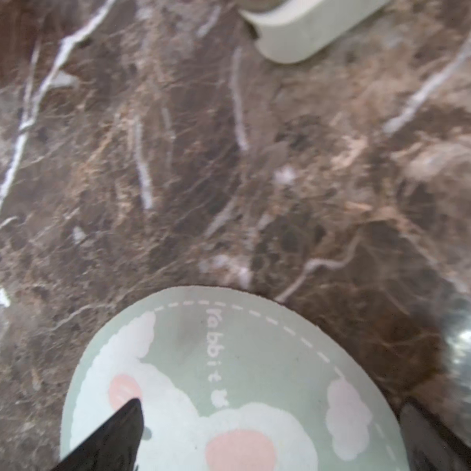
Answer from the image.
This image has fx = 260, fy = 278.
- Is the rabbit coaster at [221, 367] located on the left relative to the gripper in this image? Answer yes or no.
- yes
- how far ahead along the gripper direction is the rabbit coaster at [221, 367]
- 1.2 centimetres
